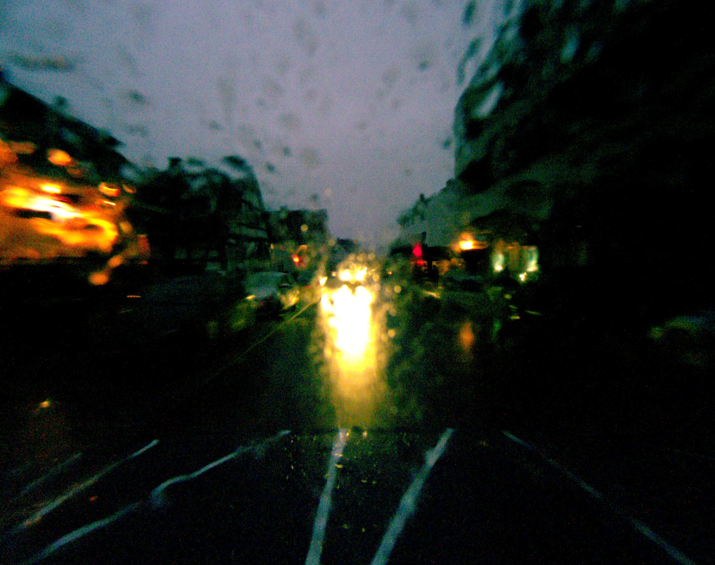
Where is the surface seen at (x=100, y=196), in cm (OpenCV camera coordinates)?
(-813, -272, 962)

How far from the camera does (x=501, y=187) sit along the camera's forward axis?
13412mm

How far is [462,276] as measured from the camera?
26.8 meters

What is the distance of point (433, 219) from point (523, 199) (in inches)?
1117

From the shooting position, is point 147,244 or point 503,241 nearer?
point 147,244

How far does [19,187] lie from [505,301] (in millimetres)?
18064

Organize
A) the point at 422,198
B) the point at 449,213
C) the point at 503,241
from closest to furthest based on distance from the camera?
1. the point at 503,241
2. the point at 449,213
3. the point at 422,198

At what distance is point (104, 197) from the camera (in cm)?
977

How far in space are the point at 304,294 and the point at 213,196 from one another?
8.36 meters

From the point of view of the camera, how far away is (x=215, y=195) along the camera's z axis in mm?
19303

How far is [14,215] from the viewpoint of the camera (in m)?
8.11

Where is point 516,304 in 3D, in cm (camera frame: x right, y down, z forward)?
(453, 62, 932)

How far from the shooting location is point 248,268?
2175cm

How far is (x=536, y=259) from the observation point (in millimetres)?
13736

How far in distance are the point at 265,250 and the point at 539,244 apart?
18820mm

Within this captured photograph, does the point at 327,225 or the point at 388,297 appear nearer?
the point at 388,297

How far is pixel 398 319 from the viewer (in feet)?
34.5

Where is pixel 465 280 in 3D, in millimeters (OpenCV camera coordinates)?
(8807, -200, 26404)

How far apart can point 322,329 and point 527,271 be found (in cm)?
1138

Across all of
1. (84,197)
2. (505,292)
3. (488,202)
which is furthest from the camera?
(505,292)

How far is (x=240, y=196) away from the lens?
797 inches

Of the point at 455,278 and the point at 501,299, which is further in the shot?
the point at 455,278

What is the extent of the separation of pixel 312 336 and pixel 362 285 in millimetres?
22533
